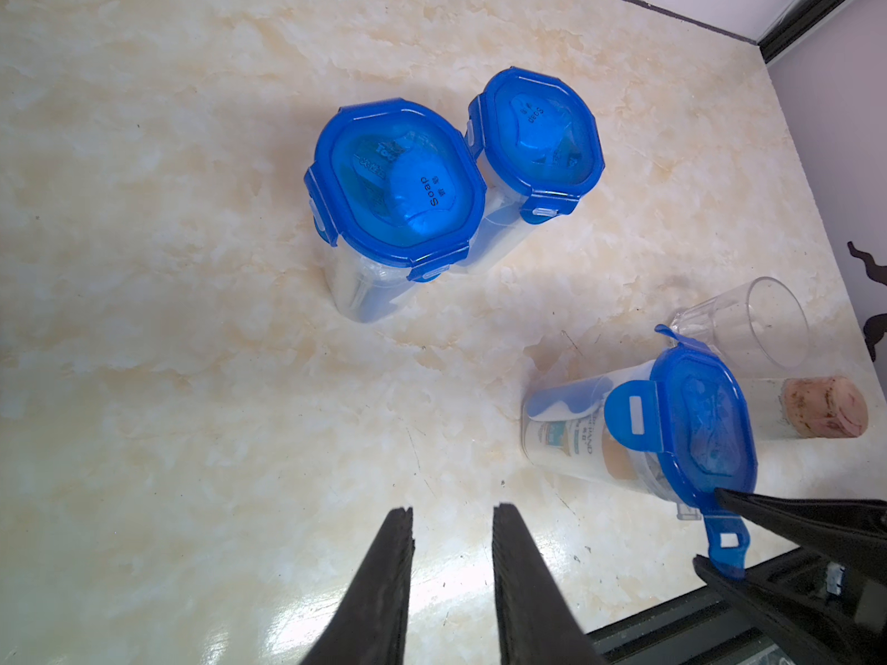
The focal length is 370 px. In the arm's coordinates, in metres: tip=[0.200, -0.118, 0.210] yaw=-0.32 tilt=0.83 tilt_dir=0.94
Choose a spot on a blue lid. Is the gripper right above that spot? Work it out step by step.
Blue lid: at (394, 183)
Spot straight below the gripper: (365, 473)
Error right in the picture ≈ -0.010 m, ignoring height (the point only appears right of the landing spot because of the viewpoint)
Error up in the picture ≈ 0.131 m
Picture right, in the arm's axes = (cos(yaw), sin(yaw)) = (cos(-0.32), sin(-0.32)) = (0.949, -0.315)
Picture up, in the arm's axes = (-sin(yaw), cos(yaw)) = (0.315, 0.949)
Move = error right × picture right + error up × picture up = -0.010 × (0.949, -0.315) + 0.131 × (0.315, 0.949) = (0.032, 0.127) m
New position = tip + move = (0.200, -0.118) + (0.032, 0.127) = (0.232, 0.009) m
Distance to move = √(0.032² + 0.127²) = 0.131 m
Lined up (within 0.02 m)? 0.131 ≥ 0.02, so no
